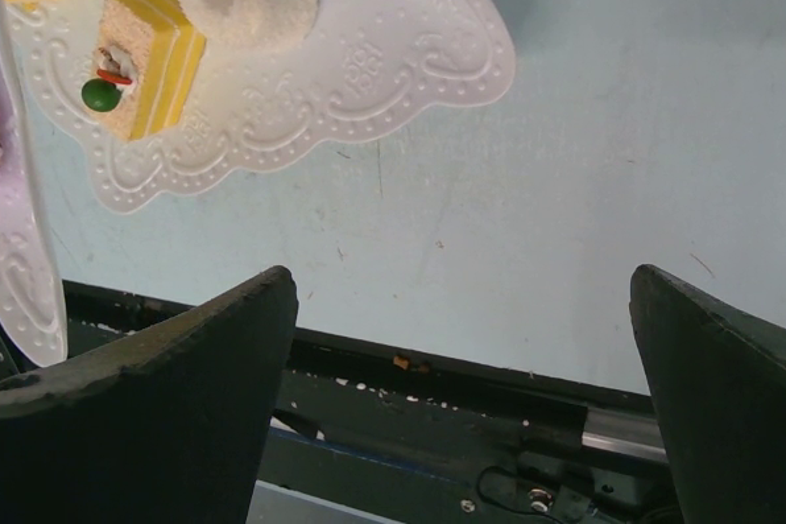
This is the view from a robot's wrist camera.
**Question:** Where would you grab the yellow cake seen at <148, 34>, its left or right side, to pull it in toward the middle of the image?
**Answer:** right

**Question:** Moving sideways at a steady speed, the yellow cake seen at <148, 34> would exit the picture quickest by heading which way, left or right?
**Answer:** left

